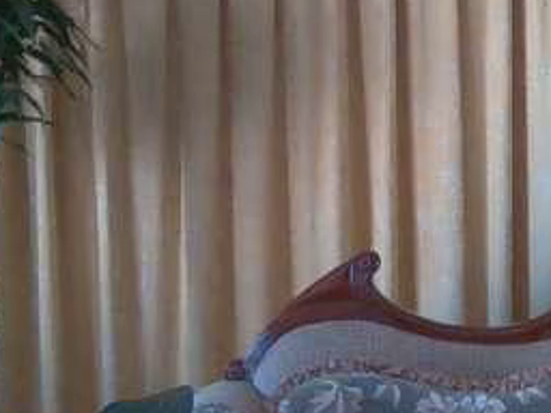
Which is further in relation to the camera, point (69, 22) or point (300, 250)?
point (300, 250)

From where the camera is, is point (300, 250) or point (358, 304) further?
point (300, 250)

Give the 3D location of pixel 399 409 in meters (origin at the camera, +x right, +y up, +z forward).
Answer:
(0.255, -0.417, 1.722)

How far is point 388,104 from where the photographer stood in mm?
2520

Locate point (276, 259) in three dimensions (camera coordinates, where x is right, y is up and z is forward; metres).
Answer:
(0.007, -0.161, 2.611)

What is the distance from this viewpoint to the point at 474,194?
2.484 m

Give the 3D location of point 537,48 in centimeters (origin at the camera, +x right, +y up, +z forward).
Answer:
(76.9, 46.6, 243.4)

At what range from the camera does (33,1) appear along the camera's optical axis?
212.4 centimetres

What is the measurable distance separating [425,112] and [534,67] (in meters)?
0.348

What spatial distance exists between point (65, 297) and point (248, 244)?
59.4 cm

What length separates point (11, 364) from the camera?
8.943 ft

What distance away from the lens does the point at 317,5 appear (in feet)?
8.361

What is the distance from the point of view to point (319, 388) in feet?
5.766

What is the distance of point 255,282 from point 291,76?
640 mm

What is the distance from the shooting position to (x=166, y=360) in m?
2.689

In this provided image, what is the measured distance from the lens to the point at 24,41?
6.918 ft

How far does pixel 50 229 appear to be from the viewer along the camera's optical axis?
8.822ft

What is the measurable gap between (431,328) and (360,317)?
170mm

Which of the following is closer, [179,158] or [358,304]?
[358,304]

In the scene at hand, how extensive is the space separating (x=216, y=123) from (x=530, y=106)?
94.5cm

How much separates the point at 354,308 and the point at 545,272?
75.9 centimetres
